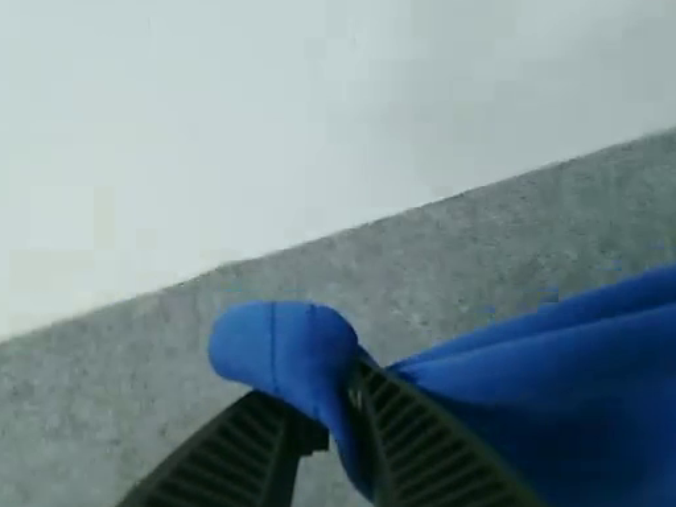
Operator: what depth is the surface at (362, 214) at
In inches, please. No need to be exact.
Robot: Depth: 19 inches.
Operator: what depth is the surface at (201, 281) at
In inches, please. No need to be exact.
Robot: Depth: 20 inches.
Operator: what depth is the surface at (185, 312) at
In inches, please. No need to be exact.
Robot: Depth: 19 inches.
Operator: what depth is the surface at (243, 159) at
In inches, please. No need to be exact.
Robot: Depth: 17 inches.
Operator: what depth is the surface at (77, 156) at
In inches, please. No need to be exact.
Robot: Depth: 16 inches.
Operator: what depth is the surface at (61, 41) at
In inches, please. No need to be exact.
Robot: Depth: 14 inches.
